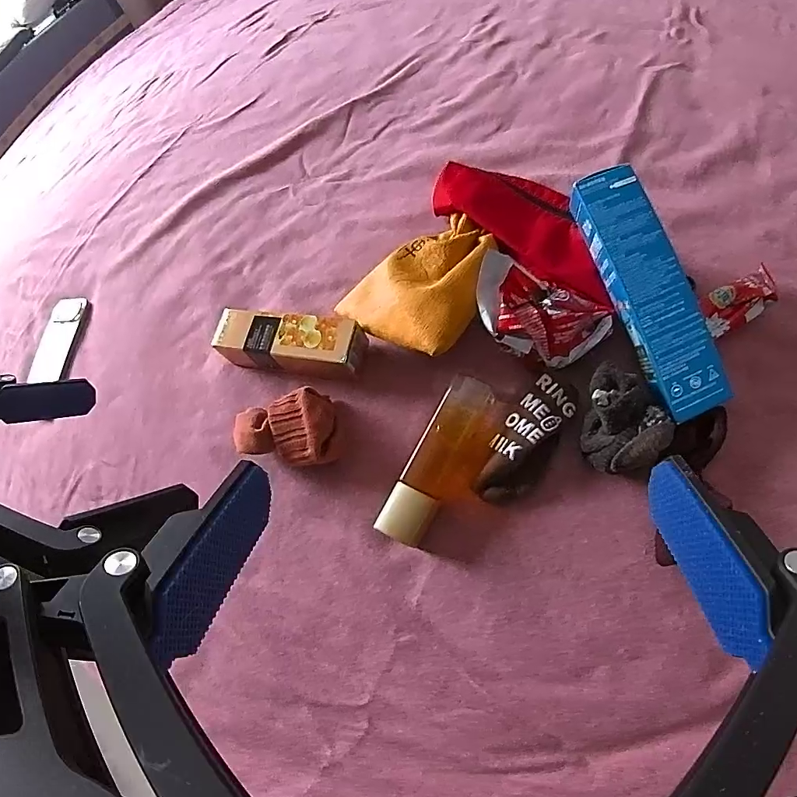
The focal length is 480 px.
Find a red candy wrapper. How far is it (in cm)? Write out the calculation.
Position in the image: (545, 324)
Endpoints: (477, 286), (591, 347)
Size in pixels = √((591 - 477)² + (347 - 286)²) = 129 px
Physical size ≈ 9.0 cm
Distance from the camera = focal length · physical size / size in pixels = 480 · 9.0 / 129 = 33.5 cm
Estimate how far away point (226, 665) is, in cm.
25.5
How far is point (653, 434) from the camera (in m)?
0.266
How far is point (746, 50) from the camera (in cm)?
54.2
